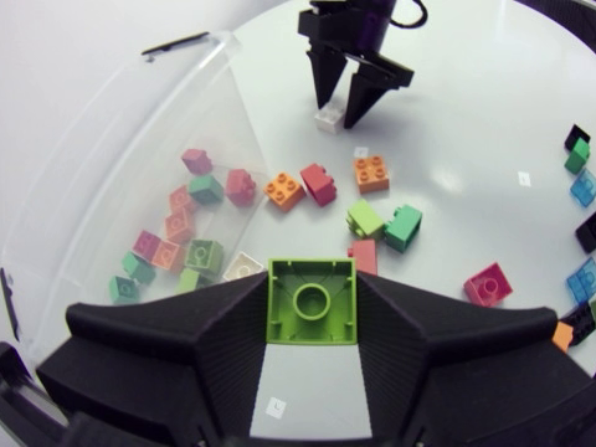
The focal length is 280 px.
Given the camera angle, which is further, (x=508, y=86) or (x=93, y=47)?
(x=93, y=47)

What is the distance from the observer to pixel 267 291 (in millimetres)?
97

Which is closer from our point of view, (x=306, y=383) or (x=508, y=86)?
(x=306, y=383)

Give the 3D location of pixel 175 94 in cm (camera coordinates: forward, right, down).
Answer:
(15.2, -7.8, -7.9)

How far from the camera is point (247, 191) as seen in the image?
11.25 inches

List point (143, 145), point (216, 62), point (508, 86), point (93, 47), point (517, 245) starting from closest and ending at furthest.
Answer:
point (143, 145) → point (216, 62) → point (517, 245) → point (508, 86) → point (93, 47)

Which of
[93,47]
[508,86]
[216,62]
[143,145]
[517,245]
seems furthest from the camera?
[93,47]

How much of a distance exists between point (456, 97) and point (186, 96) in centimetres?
33.4

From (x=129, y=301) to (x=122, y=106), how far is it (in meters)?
0.228

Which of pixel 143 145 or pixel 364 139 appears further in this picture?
pixel 364 139

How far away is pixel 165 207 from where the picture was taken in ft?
0.611

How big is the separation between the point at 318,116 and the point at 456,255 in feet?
0.744

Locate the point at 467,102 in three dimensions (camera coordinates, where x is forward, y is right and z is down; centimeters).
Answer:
(29.9, 22.5, -15.8)

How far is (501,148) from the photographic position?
25.7 centimetres

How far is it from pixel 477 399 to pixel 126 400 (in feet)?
0.201

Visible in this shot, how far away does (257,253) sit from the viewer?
0.289 meters

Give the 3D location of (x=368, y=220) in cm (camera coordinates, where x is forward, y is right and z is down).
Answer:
(23.7, 6.0, -0.2)

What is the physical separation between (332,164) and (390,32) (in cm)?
33.5

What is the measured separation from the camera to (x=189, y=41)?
19.9 cm

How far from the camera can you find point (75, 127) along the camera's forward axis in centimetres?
22.2

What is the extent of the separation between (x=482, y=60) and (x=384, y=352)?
19.01 inches

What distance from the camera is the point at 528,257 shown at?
7.89 inches

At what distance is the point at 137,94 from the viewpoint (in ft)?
0.900
